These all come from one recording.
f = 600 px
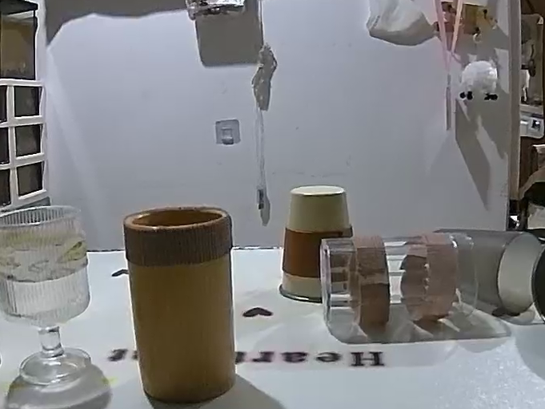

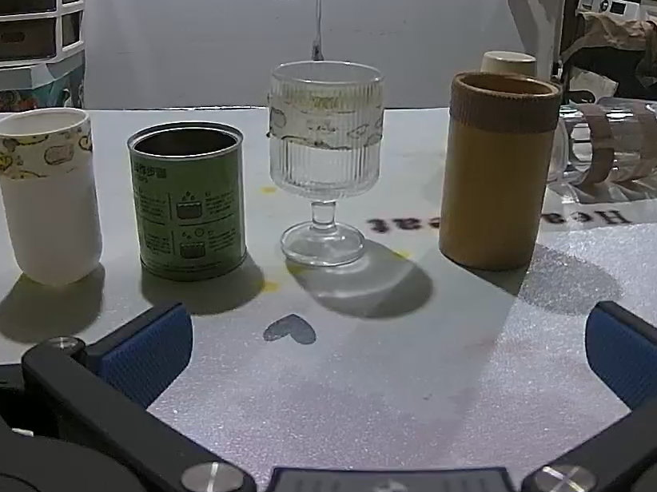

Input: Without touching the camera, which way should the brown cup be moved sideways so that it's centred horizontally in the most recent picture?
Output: left
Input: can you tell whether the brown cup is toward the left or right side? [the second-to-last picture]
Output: left
